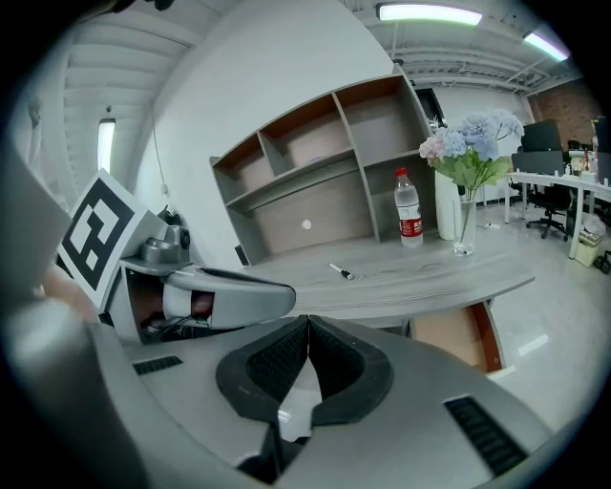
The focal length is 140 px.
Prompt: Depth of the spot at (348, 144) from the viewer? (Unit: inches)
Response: Approximately 19.5 inches

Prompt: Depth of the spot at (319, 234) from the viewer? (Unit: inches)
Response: Approximately 27.2 inches

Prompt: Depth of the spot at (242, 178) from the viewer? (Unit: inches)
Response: Approximately 28.0 inches

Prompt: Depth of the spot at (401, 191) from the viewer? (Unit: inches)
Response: Approximately 13.4 inches

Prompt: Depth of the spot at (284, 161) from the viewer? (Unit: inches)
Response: Approximately 23.7 inches

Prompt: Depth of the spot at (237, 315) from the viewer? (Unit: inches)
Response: Approximately 3.6 inches

